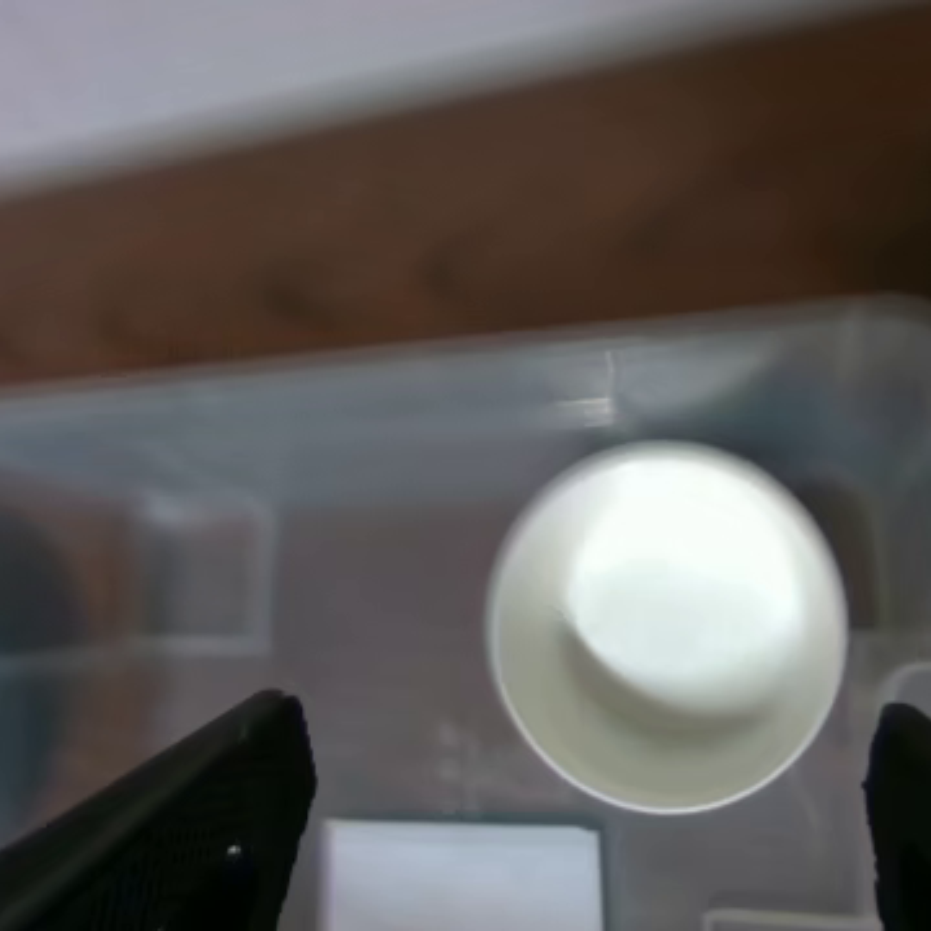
<question>Are my fingertips within 15 inches of the white bowl at <668, 619>? Yes or no?</question>
<answer>Yes</answer>
<question>Which way is the container at <156, 544> from the fingertips, left or right, and how far (inches)?</question>
<answer>8.9 inches left</answer>
